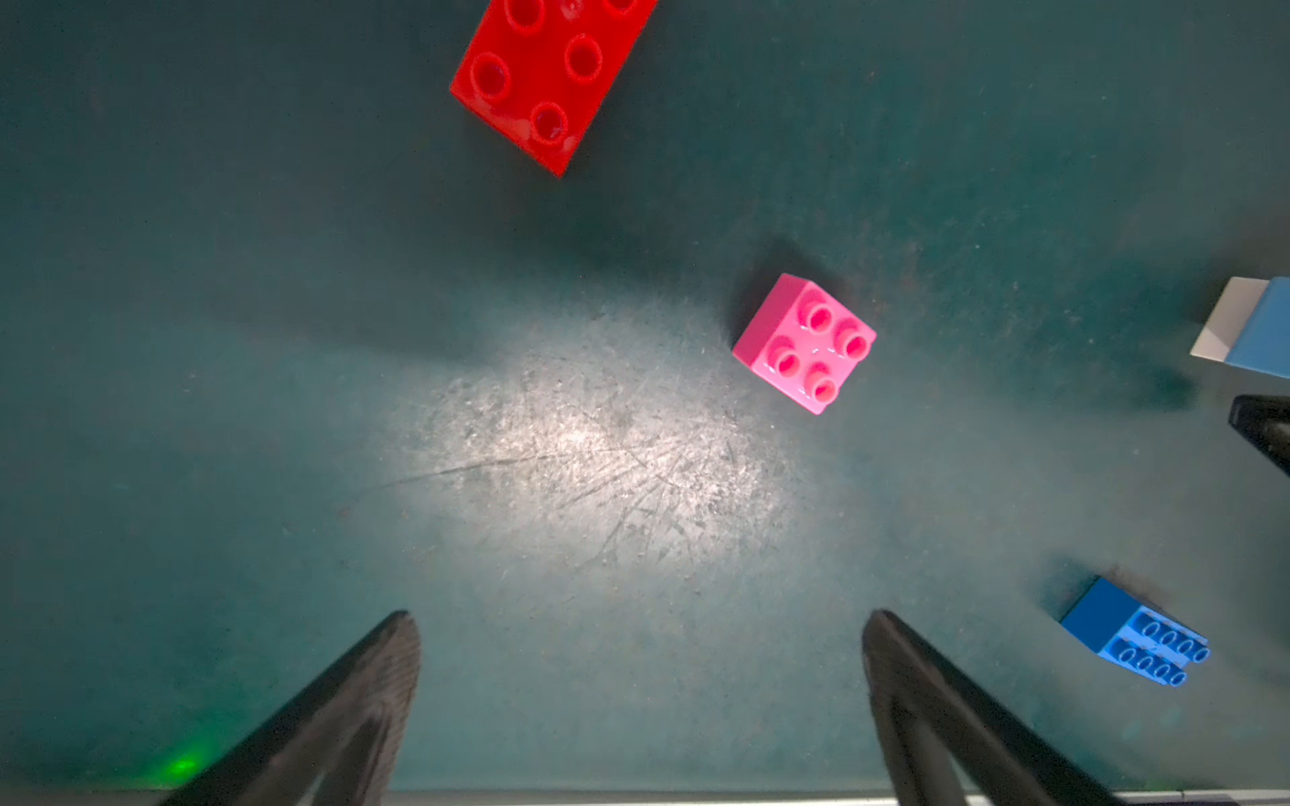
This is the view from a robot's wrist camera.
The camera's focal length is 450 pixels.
Input: The pink brick at column 802, row 341 is how far from the camera, in mm? Digits only.
Output: 143
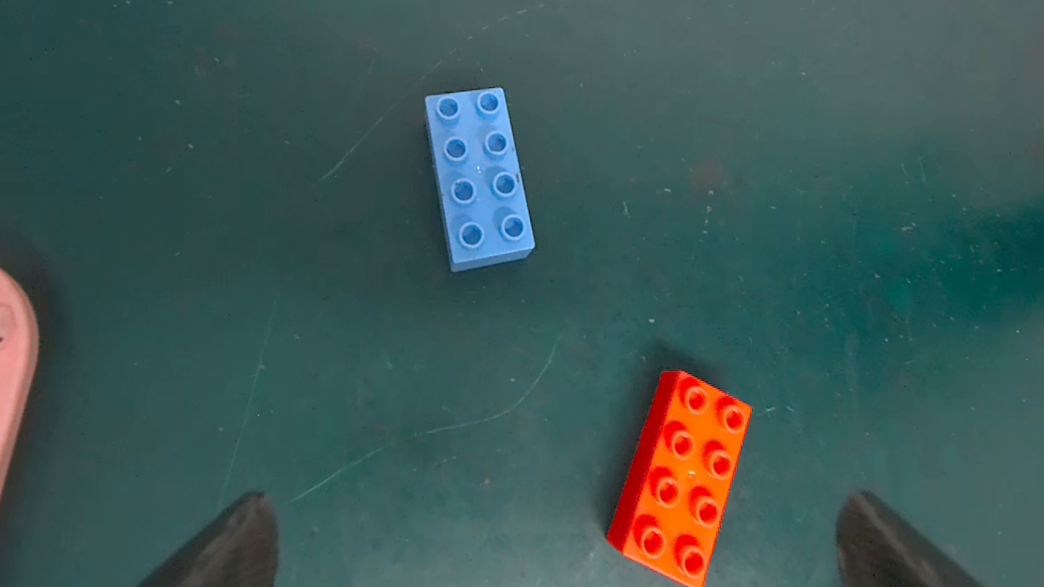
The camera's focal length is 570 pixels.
Input: The light-blue brick at column 477, row 180 is how far from the camera, in mm? Digits only.
Output: 219
